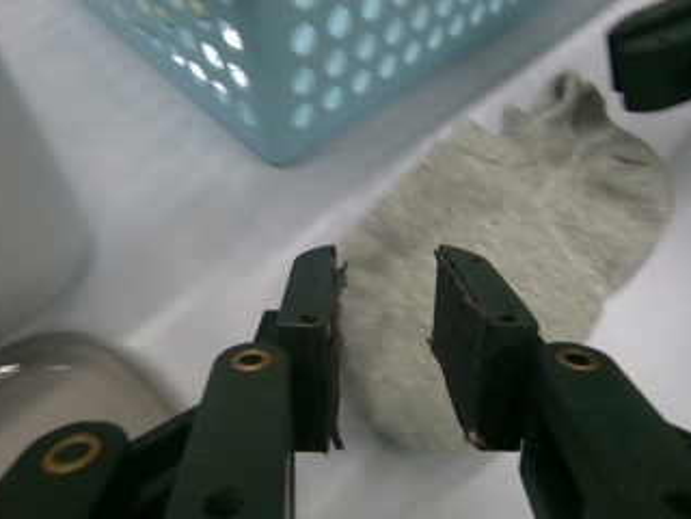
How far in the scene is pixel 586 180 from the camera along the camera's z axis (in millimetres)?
185

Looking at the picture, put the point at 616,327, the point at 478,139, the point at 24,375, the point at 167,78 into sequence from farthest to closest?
the point at 167,78
the point at 478,139
the point at 616,327
the point at 24,375

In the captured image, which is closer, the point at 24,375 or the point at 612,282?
the point at 24,375

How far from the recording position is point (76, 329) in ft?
0.475

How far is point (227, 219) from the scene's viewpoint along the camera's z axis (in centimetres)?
17.1

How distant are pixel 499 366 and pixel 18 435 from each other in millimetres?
129

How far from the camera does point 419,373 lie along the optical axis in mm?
134

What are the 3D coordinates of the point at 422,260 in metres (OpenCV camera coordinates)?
(0.026, 0.000, 0.161)

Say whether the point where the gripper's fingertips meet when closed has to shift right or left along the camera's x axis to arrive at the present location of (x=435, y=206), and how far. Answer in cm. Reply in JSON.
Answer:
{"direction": "right", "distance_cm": 2.4}

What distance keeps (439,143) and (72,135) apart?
0.149m

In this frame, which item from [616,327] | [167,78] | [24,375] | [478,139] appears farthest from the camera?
[167,78]

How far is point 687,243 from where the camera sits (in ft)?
0.587

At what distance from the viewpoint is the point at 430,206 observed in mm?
169

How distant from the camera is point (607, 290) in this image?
163 mm

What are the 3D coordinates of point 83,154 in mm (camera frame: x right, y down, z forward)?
(-104, -41, 183)

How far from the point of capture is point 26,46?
0.709 feet

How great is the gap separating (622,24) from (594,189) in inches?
2.28

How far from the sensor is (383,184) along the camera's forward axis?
0.605 feet

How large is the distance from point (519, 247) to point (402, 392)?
73 mm

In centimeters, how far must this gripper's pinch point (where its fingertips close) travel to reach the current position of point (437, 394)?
3.9

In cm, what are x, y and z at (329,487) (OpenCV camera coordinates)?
(-0.4, 6.1, 12.6)

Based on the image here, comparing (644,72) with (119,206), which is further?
(119,206)

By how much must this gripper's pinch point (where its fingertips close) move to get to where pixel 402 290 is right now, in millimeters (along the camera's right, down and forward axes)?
(10, 3, 38)

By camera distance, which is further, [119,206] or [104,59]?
[104,59]

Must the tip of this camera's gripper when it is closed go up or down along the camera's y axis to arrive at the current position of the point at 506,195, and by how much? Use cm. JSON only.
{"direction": "up", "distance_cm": 3.1}

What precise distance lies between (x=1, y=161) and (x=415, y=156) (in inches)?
5.53

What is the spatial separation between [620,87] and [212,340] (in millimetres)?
156
